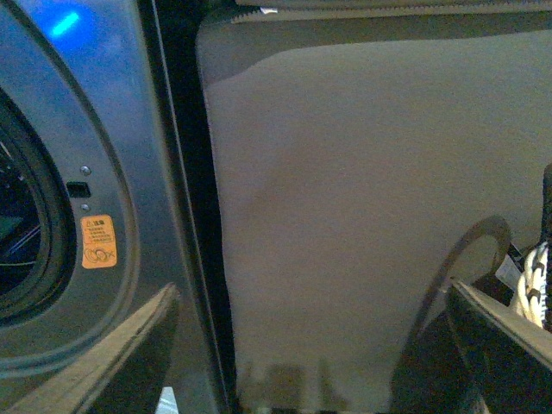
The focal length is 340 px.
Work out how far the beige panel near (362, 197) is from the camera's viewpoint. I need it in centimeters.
Close to 29.9 cm.
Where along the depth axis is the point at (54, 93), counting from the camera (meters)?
Somewhere near 0.254 m.
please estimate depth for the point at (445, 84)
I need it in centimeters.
Around 24.9 cm.
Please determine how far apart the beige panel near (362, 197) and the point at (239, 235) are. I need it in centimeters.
Roughly 12.2 cm.
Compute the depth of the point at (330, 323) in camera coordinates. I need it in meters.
It's 0.377 m away.
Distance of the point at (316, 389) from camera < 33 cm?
No.
